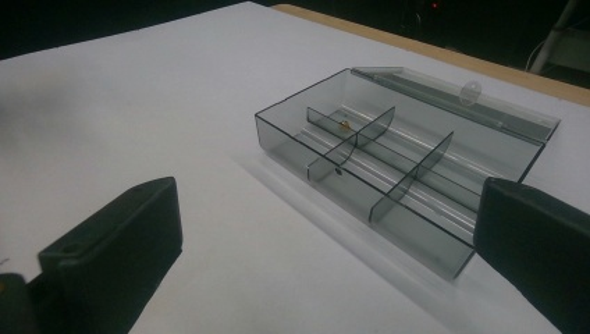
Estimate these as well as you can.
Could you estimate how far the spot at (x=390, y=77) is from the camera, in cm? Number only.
38.7
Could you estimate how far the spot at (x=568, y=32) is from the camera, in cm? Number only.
126.8
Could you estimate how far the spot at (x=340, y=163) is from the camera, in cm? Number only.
26.2
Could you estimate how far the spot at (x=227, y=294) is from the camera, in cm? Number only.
18.3
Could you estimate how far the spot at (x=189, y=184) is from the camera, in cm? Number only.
25.4
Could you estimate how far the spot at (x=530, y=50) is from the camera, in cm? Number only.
149.2
